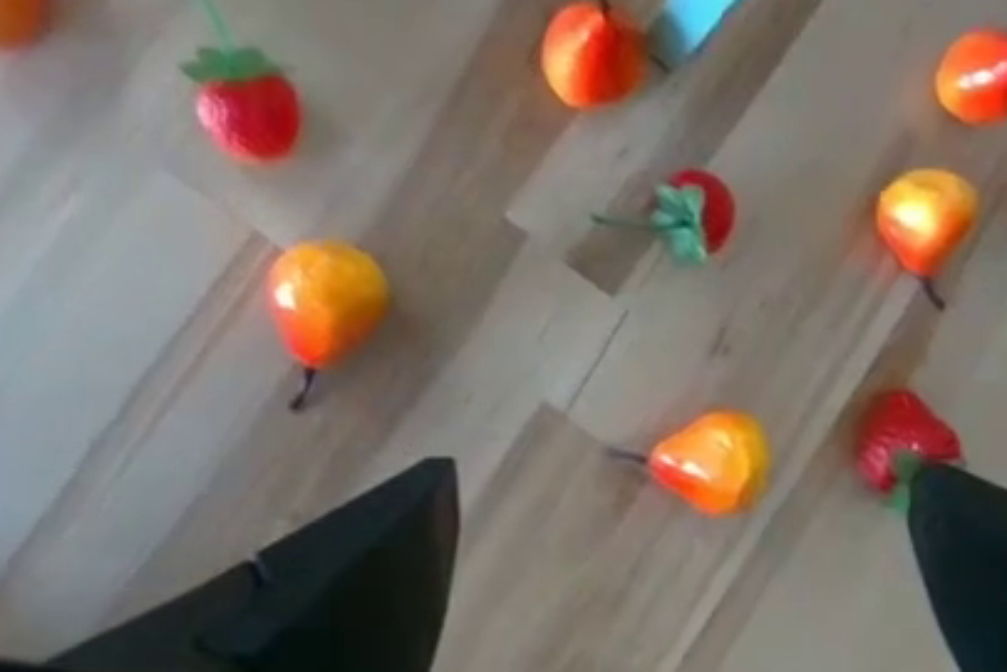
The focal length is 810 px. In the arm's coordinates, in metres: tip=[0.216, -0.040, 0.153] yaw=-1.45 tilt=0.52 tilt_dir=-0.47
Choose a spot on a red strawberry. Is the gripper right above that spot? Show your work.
Red strawberry: pixel (904, 435)
Where the gripper would land: (497, 461)
Error right in the picture ~ 0.130 m
Error up in the picture ~ 0.008 m
Picture right, in the arm's axes = (cos(yaw), sin(yaw)) = (cos(-1.45), sin(-1.45)) = (0.121, -0.993)
Picture up, in the arm's axes = (-sin(yaw), cos(yaw)) = (0.993, 0.121)
Move = error right * picture right + error up * picture up = 0.130 * (0.121, -0.993) + 0.008 * (0.993, 0.121) = (0.024, -0.128) m
Target = tip + move = (0.216, -0.040) + (0.024, -0.128) = (0.240, -0.168) m
Distance to move = sqrt(0.024**2 + (-0.128)**2) = 0.130 m
Lined up (within 0.02 m)? 0.130 >= 0.02, so no
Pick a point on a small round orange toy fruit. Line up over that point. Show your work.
Small round orange toy fruit: pixel (323, 276)
Where the gripper would land: (497, 461)
Error right in the picture ~ -0.052 m
Error up in the picture ~ 0.051 m
Picture right, in the arm's axes = (cos(yaw), sin(yaw)) = (cos(-1.45), sin(-1.45)) = (0.121, -0.993)
Picture up, in the arm's axes = (-sin(yaw), cos(yaw)) = (0.993, 0.121)
Move = error right * picture right + error up * picture up = -0.052 * (0.121, -0.993) + 0.051 * (0.993, 0.121) = (0.044, 0.058) m
Target = tip + move = (0.216, -0.040) + (0.044, 0.058) = (0.260, 0.018) m
Distance to move = sqrt(0.044**2 + 0.058**2) = 0.073 m
Already lined up (within 0.02 m)? 0.073 >= 0.02, so no
